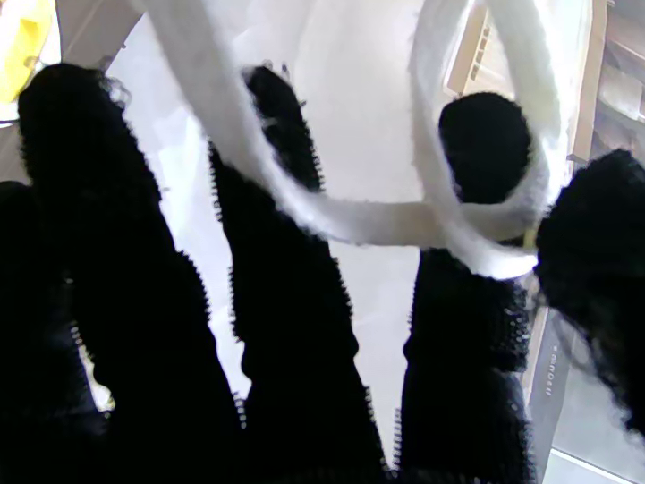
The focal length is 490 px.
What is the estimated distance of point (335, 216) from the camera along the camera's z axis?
0.09 metres

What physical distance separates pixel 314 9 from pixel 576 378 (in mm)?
572

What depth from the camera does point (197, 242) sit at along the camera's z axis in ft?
1.61

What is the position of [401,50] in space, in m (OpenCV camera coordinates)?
(0.096, -0.239, 0.611)

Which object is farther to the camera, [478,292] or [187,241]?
[187,241]

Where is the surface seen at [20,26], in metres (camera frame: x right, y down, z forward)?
(-0.113, -0.080, 0.168)

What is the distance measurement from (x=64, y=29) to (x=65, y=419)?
34.3 centimetres

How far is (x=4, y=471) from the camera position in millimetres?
85

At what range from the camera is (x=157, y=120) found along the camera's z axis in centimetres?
49.2

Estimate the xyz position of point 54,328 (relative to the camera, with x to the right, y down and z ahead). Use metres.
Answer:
(-0.052, 0.017, 0.091)

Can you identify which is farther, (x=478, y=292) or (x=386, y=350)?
(x=386, y=350)

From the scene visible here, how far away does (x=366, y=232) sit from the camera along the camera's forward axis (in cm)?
9.1

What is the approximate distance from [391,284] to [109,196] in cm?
51.2

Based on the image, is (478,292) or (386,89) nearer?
(478,292)

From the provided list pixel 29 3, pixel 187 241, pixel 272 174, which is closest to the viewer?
pixel 272 174

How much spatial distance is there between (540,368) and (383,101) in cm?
38.7

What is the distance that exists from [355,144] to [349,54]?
113 mm

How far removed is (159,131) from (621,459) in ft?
2.31

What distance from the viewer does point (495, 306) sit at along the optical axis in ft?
0.32

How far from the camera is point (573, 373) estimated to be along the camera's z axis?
0.67m

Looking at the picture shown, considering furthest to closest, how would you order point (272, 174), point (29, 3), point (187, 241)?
point (187, 241) → point (29, 3) → point (272, 174)

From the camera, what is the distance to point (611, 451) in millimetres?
674

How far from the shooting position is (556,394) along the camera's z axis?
65.5 centimetres
